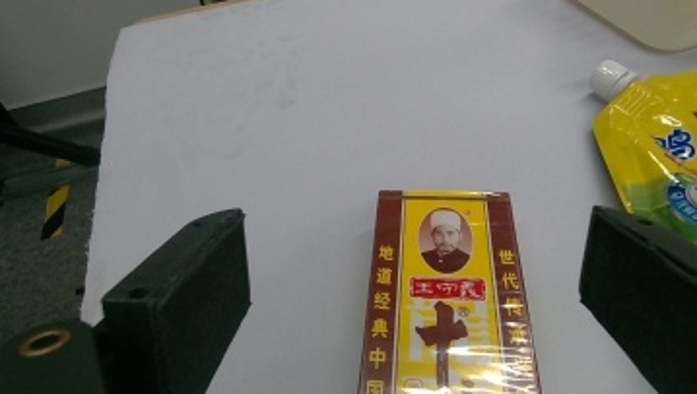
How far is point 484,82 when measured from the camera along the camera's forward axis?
10.99 inches

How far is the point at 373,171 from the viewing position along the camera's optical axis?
0.234 metres

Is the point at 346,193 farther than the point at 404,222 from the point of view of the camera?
Yes

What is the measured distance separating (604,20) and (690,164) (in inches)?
6.82

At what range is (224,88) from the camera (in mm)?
306

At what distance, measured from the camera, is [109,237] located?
22.1cm

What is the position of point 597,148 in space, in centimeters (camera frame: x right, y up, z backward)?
(13.9, 2.7, -22.7)

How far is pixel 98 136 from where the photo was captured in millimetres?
1324

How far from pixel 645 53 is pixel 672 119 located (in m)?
0.092

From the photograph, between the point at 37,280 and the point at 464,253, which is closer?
the point at 464,253

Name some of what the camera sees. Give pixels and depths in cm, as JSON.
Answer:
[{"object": "box", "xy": [445, 313], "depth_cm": 14.8}]

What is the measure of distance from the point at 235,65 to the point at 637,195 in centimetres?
27.8

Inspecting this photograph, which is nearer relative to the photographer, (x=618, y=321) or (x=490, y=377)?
(x=618, y=321)

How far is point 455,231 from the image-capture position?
17.2cm

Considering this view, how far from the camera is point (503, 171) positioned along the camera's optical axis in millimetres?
223

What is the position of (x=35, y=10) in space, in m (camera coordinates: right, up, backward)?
(-0.822, 0.491, -1.152)

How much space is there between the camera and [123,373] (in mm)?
66

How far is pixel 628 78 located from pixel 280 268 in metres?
0.220
